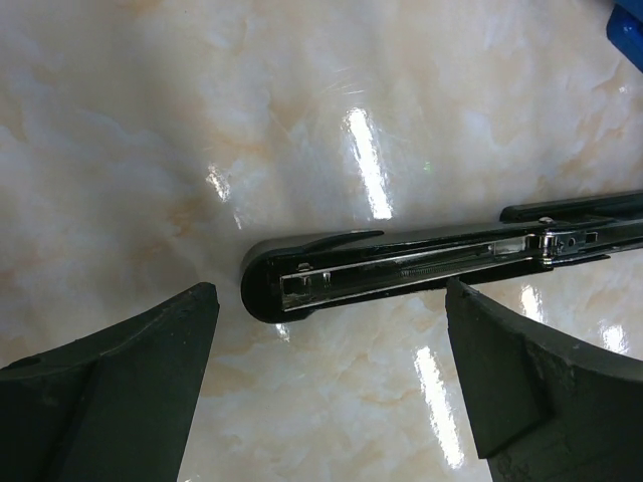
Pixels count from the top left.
Question: What is the depth value of pixel (125, 342)? Give it in m. Roughly is fine.
Answer: 0.09 m.

Question: Is pixel (223, 427) further away from the camera than pixel (512, 334)?
Answer: Yep.

Question: Less than 0.1 m from the camera: is that where pixel (599, 430) is?
Answer: Yep.

